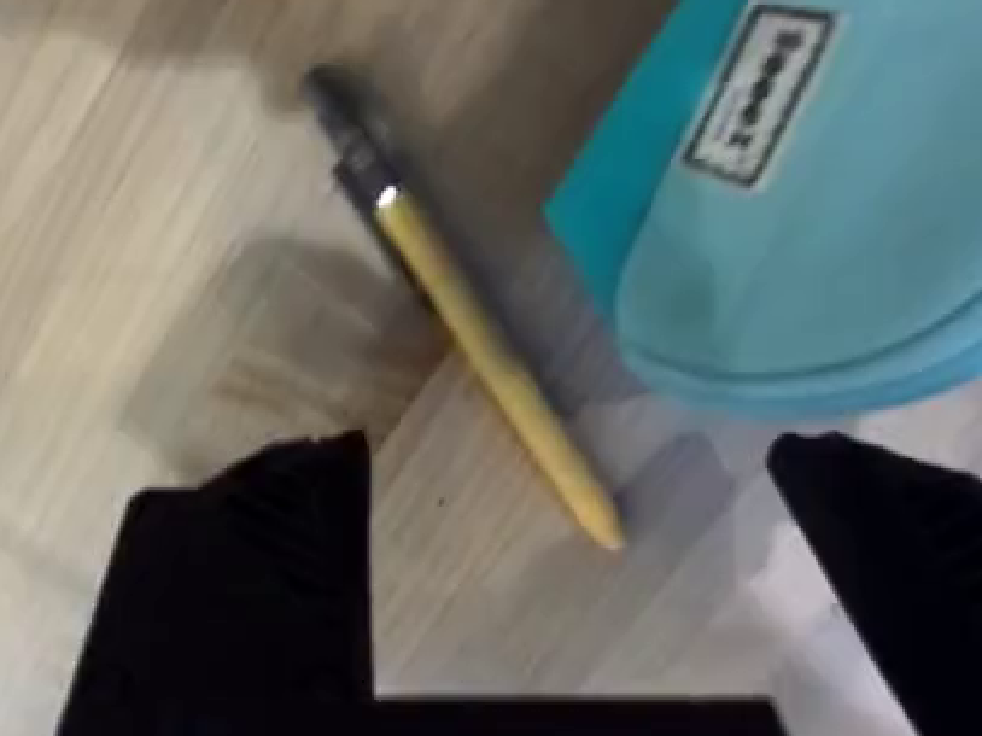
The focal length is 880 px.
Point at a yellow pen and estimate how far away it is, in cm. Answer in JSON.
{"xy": [367, 177], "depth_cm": 20.6}
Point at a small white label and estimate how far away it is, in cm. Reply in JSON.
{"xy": [785, 32], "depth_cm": 16.6}
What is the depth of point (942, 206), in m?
0.142
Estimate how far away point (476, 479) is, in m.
0.240
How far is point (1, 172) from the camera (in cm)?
21.2
